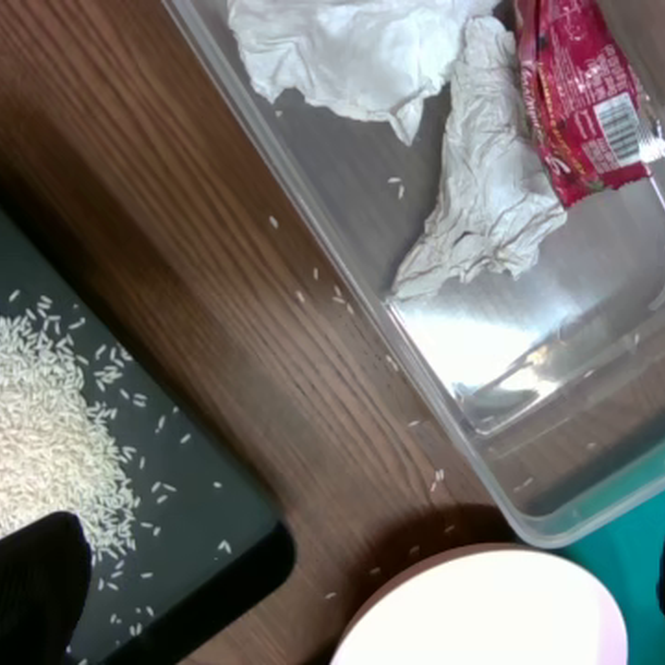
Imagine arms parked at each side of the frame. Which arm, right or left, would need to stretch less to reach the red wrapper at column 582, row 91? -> right
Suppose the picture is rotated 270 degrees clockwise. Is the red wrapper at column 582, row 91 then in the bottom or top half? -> top
